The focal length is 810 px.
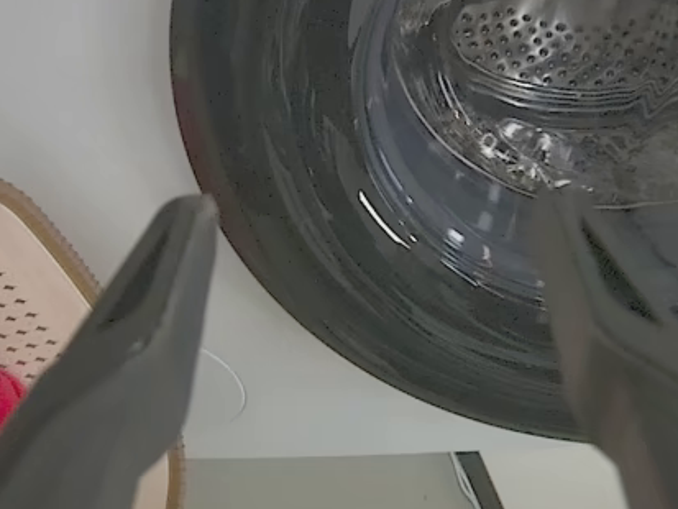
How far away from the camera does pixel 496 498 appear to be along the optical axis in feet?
5.369

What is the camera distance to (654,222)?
20.22 inches

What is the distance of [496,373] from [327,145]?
0.645 feet

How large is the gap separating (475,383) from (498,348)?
35 millimetres

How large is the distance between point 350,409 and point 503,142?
27.6 centimetres

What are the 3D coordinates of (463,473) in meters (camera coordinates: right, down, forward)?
(0.226, 0.390, 1.552)

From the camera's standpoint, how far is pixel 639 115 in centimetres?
47.9

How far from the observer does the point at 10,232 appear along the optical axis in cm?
50.5

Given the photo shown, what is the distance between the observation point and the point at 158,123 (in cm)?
51.7

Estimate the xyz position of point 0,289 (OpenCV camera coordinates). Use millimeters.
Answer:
(-217, 21, 539)

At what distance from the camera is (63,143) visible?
1.809ft

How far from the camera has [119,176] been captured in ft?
1.835

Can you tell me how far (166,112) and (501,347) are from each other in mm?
264

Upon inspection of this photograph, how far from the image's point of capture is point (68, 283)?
532mm

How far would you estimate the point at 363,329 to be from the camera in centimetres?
56.2

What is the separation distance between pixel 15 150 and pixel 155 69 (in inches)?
5.65

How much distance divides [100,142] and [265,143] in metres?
0.130

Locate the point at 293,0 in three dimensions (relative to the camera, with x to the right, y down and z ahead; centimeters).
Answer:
(-2.6, -13.5, 41.6)
